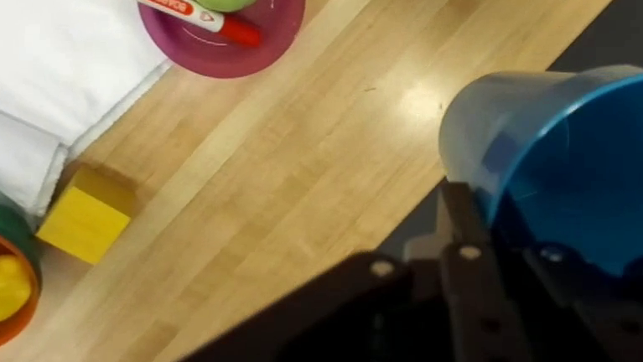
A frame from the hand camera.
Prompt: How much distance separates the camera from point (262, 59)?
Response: 47.6 centimetres

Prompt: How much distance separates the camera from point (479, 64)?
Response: 54.9 centimetres

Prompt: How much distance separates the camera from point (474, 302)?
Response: 10.4 centimetres

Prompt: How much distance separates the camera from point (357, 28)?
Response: 51.6 centimetres

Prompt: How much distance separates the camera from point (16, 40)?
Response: 47.1 centimetres

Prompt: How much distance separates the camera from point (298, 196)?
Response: 56.8 centimetres

